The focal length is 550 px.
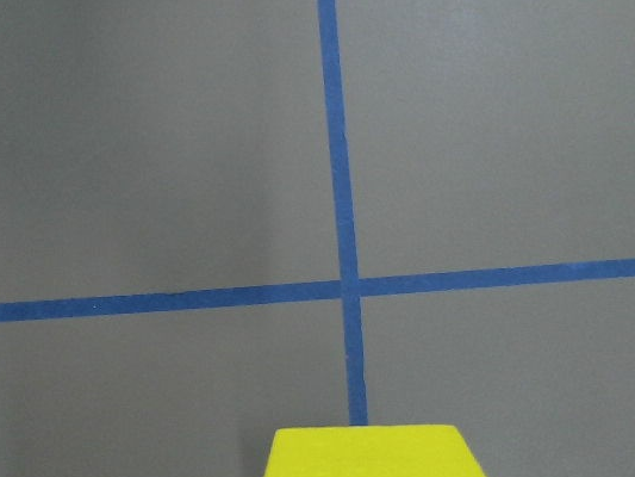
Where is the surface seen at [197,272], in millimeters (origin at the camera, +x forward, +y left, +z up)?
(299, 65, -18)

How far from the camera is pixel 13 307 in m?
0.30

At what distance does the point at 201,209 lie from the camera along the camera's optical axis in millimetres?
300

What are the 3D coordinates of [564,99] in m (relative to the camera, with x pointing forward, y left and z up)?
(0.305, -0.138, 0.078)

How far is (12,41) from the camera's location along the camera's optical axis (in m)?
0.30

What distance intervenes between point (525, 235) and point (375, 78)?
0.12 metres

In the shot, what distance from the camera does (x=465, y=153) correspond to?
0.994ft

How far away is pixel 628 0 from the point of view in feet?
1.01

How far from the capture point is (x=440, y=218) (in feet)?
0.99

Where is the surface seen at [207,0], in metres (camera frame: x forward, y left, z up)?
(0.304, 0.060, 0.131)

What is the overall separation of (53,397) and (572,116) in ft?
1.05

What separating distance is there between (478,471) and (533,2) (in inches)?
10.53

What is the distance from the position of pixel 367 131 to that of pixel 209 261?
112 mm

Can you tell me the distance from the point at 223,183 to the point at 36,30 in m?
0.13

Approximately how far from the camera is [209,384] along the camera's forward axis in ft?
0.97

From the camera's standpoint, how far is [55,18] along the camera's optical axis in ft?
0.99

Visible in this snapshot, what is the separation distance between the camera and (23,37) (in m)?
0.30

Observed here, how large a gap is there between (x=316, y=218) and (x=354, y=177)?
0.102 ft
